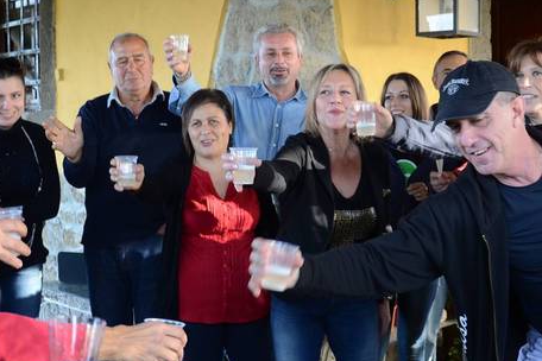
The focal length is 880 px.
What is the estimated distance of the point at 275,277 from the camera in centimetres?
210

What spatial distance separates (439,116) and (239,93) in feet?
6.28

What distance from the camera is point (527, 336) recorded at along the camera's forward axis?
8.55 feet

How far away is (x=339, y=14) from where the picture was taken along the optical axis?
527cm

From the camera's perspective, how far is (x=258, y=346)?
3.66 meters

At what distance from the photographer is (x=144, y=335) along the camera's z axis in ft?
6.35

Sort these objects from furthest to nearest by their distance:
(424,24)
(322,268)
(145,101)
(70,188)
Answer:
(70,188), (424,24), (145,101), (322,268)

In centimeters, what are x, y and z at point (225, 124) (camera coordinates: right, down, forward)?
(-19, -23, 366)

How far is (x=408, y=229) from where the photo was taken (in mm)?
2434

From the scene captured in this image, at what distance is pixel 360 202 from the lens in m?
3.42

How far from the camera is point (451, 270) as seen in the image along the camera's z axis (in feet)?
7.98

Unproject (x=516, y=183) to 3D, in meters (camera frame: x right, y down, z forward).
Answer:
(0.69, 0.01, 2.46)

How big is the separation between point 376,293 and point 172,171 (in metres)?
1.51

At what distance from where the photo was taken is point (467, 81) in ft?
7.60

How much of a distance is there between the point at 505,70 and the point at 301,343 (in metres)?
1.39

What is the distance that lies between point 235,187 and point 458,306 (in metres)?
1.20

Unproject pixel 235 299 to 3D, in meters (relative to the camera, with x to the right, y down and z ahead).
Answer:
(-0.14, 0.49, 3.60)

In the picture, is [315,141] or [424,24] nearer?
[315,141]

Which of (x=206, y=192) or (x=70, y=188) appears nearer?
(x=206, y=192)

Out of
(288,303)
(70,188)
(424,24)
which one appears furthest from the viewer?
(70,188)

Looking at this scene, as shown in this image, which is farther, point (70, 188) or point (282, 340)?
point (70, 188)

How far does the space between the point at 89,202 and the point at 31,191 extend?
0.28m

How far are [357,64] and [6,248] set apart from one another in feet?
11.6
